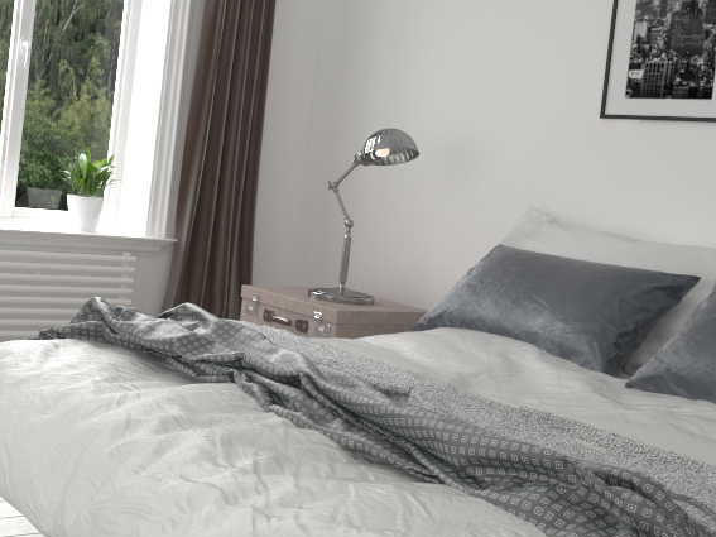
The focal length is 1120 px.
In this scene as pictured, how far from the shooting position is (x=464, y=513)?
1.82 metres

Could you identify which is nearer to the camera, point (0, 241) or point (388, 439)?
point (388, 439)

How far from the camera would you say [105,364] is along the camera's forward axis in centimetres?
274

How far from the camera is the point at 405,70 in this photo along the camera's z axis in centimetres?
500

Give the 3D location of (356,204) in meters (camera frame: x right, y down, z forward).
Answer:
(-0.01, -0.30, 5.23)

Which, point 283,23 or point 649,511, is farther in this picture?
point 283,23

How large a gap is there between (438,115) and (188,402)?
8.84ft

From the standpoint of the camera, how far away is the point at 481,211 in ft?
15.1

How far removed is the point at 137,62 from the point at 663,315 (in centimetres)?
287

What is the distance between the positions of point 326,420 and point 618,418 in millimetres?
701

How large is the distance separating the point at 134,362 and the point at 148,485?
0.86 m

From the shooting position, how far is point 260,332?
9.71ft

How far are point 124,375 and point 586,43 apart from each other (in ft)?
7.77

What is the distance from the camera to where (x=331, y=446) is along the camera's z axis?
2222 millimetres

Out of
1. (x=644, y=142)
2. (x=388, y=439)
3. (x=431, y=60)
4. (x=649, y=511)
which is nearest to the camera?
(x=649, y=511)

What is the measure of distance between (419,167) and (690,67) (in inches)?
54.0

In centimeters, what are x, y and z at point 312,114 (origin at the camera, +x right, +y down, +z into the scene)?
(-23, -76, 552)

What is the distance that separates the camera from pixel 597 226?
13.6 feet

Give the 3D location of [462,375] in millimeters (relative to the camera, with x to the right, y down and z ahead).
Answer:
(291, 298, 3178)

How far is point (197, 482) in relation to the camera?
78.0 inches

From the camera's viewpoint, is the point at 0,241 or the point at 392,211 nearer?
the point at 0,241

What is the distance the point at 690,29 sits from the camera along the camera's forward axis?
3.87 metres

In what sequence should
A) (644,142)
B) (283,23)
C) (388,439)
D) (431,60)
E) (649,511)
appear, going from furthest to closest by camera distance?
(283,23) → (431,60) → (644,142) → (388,439) → (649,511)
